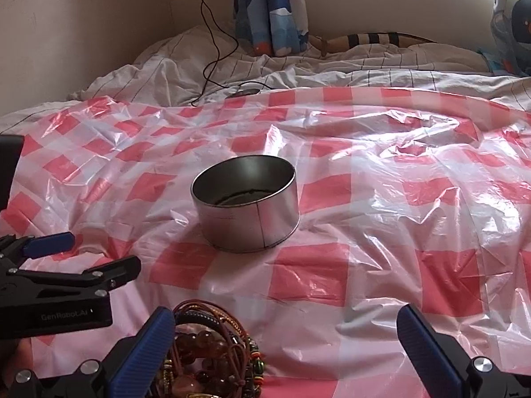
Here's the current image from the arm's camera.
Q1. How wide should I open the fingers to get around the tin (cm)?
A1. 9.2 cm

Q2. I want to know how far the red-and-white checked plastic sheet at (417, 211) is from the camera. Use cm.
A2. 22.5 cm

